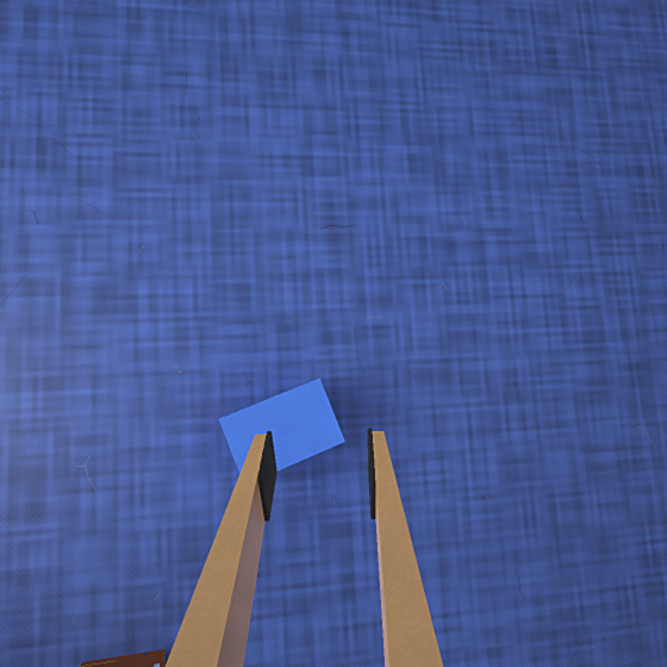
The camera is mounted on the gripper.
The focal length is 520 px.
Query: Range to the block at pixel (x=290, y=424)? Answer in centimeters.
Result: About 24.2 cm from the camera.
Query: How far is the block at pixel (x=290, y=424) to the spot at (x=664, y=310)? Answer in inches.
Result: Straight line: 10.0 in.
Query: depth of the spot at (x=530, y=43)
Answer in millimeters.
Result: Somewhere near 341 mm.
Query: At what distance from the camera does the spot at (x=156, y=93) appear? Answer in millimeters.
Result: Approximately 298 mm.
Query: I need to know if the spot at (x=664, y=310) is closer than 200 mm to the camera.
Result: No
